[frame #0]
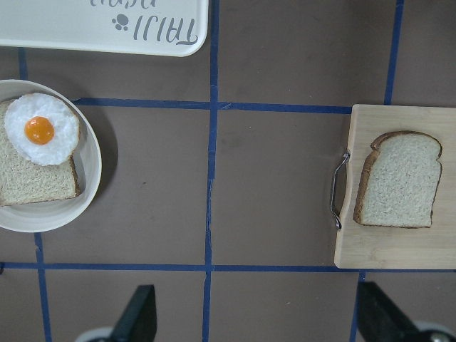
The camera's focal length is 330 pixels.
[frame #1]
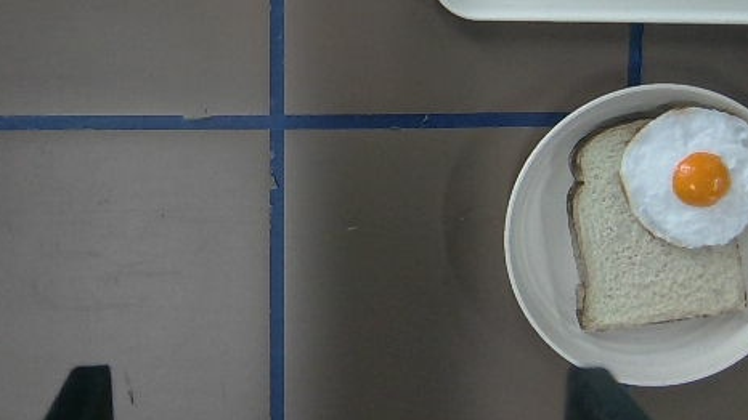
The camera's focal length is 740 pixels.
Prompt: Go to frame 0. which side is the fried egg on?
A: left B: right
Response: A

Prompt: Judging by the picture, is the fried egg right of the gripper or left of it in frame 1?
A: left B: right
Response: B

